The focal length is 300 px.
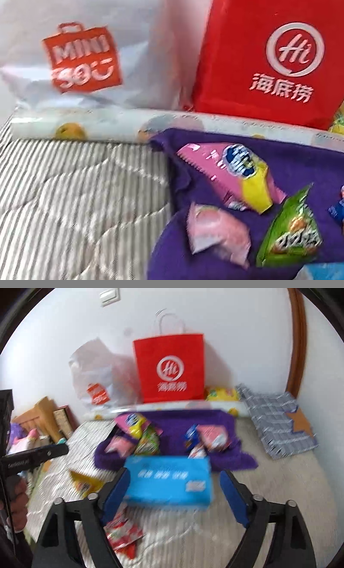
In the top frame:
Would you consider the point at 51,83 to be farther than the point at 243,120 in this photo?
No

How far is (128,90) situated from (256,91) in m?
0.187

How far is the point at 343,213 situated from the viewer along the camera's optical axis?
1.028 ft

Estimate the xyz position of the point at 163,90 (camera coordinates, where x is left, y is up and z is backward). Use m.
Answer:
(0.013, 0.068, -0.413)

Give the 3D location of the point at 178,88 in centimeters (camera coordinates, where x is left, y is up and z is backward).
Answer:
(-0.9, 7.7, -44.9)

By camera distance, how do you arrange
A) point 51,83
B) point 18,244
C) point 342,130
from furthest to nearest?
point 342,130 → point 51,83 → point 18,244

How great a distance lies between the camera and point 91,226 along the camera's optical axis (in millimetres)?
285

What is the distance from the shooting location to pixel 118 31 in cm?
33.6

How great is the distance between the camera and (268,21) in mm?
374

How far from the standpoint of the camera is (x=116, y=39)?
1.127 feet

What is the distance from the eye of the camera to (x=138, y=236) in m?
0.282

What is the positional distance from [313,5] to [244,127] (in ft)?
0.653

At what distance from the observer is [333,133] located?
1.449 feet

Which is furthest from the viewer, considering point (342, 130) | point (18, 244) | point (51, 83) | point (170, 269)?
point (342, 130)

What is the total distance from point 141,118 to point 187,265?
0.212 meters

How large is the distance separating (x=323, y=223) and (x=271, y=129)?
149 mm

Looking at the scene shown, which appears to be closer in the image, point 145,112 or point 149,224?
point 149,224

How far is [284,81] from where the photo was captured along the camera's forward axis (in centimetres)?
42.4

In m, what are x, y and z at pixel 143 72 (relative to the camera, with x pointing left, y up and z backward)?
(0.037, 0.085, -0.377)

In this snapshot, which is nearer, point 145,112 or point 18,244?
point 18,244

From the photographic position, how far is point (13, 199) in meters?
0.301

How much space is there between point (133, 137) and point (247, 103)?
0.585ft

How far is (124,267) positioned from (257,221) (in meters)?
0.152
